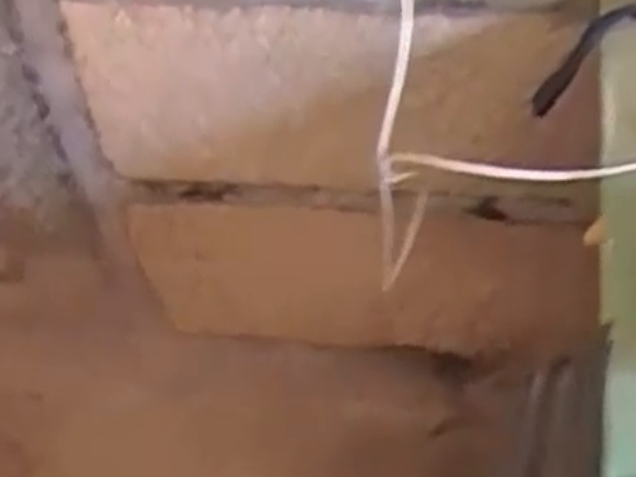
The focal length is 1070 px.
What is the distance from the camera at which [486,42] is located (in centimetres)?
88.9

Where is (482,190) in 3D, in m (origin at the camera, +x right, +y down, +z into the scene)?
(0.157, -0.046, 1.015)

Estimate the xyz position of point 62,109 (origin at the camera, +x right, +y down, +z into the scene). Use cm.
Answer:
(-24.7, -12.7, 107.5)

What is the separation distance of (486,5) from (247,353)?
606 mm

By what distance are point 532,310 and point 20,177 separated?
0.54m

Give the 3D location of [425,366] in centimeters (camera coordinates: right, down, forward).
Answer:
(12.4, 14.6, 122.4)

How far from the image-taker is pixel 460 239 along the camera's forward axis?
108.9 cm

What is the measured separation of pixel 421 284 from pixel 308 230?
0.14 metres

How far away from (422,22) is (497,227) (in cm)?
24.9

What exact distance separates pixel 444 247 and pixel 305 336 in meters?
0.23

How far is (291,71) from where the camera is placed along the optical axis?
933mm

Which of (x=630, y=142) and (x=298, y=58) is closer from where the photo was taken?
(x=630, y=142)

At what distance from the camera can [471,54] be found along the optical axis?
90.6 centimetres

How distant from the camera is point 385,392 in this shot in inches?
50.38

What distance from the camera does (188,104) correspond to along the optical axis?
975 mm

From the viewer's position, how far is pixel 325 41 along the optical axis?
91.5 centimetres

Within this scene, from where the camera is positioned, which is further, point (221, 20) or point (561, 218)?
point (561, 218)

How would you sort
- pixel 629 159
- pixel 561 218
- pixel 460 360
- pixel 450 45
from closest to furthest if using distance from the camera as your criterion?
pixel 629 159 → pixel 450 45 → pixel 561 218 → pixel 460 360

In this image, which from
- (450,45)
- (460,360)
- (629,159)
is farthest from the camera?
(460,360)

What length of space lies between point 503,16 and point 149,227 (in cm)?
45.4

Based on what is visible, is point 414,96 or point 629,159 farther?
point 414,96

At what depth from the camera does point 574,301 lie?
107.6 centimetres

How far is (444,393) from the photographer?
48.73 inches
